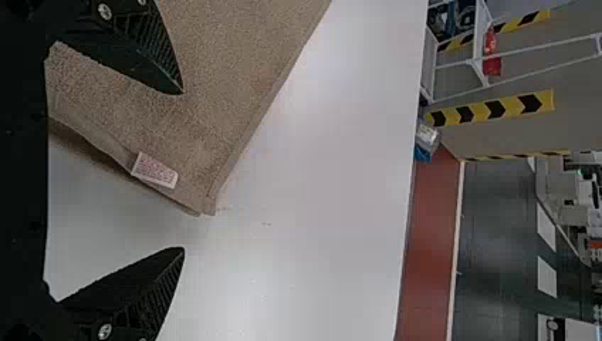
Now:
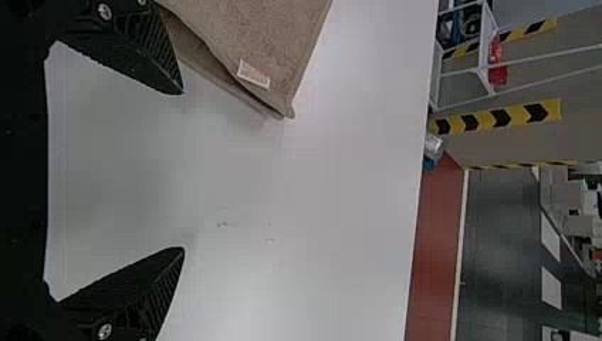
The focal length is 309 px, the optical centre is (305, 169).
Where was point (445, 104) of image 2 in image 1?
[440, 96]
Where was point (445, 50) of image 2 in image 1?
[439, 42]
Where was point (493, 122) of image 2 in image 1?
[488, 114]
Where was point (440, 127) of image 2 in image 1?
[436, 119]
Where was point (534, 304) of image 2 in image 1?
[529, 293]
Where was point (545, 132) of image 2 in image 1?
[540, 123]
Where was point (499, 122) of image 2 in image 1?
[493, 114]
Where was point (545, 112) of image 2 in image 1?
[539, 103]
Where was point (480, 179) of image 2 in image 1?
[476, 171]
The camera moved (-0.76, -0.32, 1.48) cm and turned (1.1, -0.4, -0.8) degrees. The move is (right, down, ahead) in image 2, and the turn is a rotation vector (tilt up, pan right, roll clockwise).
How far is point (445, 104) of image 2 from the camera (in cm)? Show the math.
Match in image 1: (440, 96)
Lens distortion: small
Without the rotation = (440, 96) rotated by (-1.1, 0.4, 0.8) degrees = (443, 104)
Shift in x = 443 - 445 = -2 px, too small to triangulate
Depth: about 228.5 cm
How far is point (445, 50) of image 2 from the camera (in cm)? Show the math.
Match in image 1: (439, 42)
Lens distortion: small
Without the rotation = (439, 42) rotated by (-1.1, 0.4, 0.8) degrees = (442, 50)
Shift in x = 442 - 445 = -3 px, too small to triangulate
Depth: about 250.4 cm
